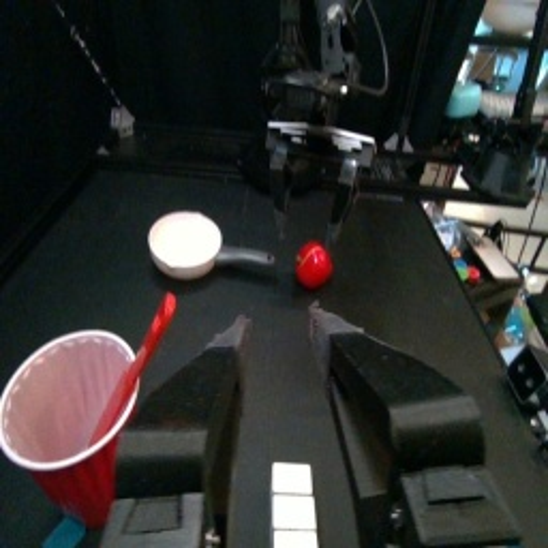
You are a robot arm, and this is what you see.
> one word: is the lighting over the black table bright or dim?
Dim
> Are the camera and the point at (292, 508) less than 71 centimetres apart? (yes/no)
Yes.
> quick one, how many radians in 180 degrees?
Pi, about 3.14 rad
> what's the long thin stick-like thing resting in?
It's resting in the cup at the lower left.
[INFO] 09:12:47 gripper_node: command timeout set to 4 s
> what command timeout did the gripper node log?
The gripper node logged a command timeout of 4 s.
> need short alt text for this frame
Robot gripper over a black table with toy items
